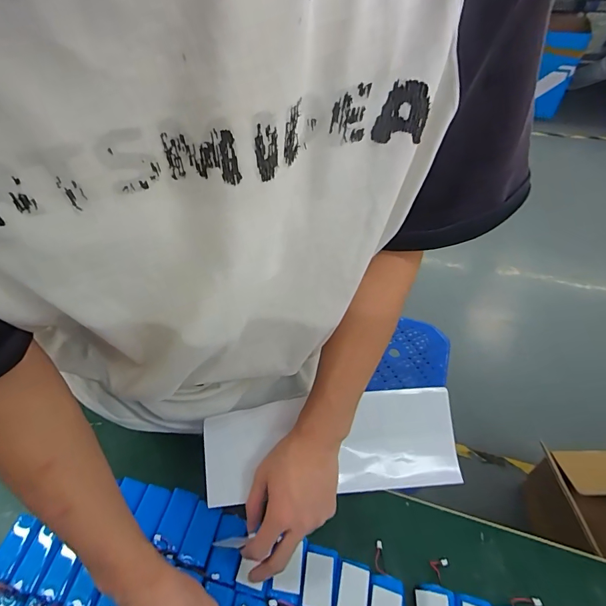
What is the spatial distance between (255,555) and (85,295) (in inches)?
12.40

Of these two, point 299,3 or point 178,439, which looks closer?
point 299,3

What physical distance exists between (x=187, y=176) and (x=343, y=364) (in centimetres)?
26.2

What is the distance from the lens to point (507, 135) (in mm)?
296

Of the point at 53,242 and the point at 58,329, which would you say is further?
the point at 58,329

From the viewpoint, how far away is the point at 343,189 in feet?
0.848

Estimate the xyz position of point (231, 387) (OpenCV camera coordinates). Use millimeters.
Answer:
(-84, 95, 438)

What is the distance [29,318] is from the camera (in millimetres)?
272

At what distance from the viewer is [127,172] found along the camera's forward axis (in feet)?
0.615

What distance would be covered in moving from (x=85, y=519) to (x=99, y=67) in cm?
34.2

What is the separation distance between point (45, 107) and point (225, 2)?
0.089 m

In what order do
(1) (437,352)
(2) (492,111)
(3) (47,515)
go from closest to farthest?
(2) (492,111) < (3) (47,515) < (1) (437,352)

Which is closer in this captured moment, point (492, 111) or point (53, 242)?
point (53, 242)

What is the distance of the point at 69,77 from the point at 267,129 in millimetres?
89

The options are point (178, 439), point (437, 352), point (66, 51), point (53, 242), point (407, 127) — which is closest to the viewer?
point (66, 51)

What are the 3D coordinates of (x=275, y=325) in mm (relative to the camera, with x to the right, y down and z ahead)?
(-26, 19, 347)

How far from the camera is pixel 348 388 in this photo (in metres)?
0.408

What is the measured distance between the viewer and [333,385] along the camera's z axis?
40.9 centimetres

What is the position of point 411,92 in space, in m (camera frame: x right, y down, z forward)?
(0.061, -0.120, 0.218)

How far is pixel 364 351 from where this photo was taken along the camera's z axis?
0.402 meters

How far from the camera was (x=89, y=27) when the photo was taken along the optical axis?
13.7 centimetres

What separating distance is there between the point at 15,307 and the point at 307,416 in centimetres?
29.2

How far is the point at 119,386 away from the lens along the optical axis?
1.261ft
